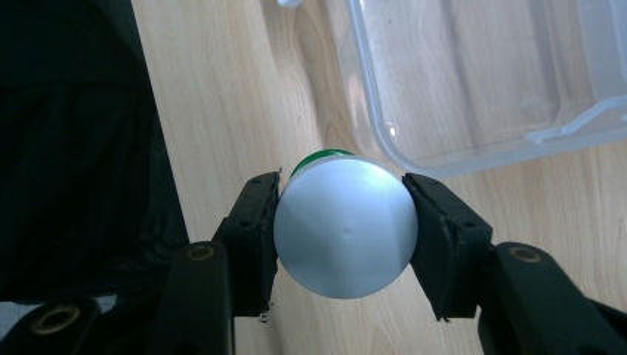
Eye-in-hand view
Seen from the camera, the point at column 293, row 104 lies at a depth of 26.3 cm.
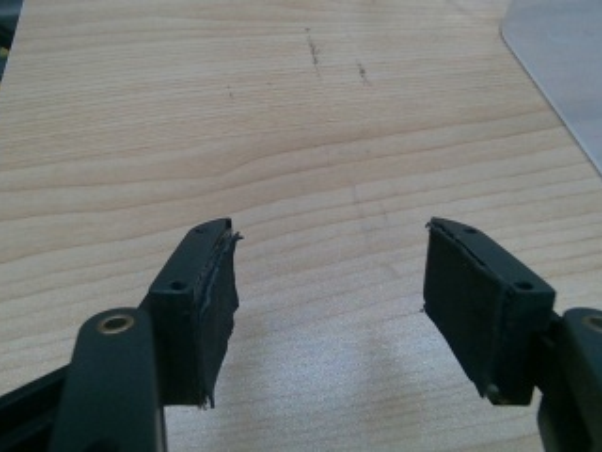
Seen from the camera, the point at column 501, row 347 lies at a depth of 7.3 cm.
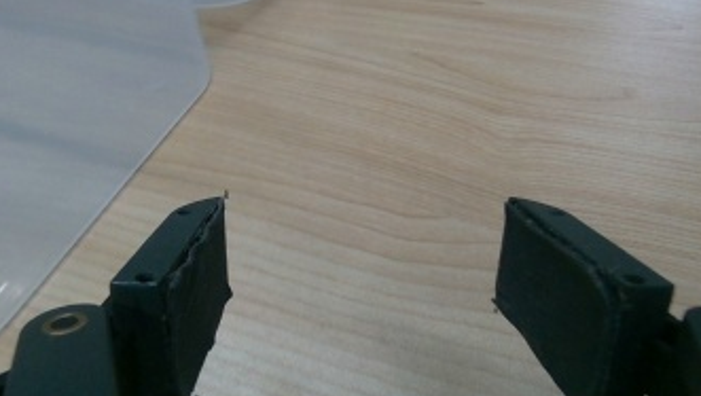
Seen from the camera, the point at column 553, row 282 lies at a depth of 8.3 cm.
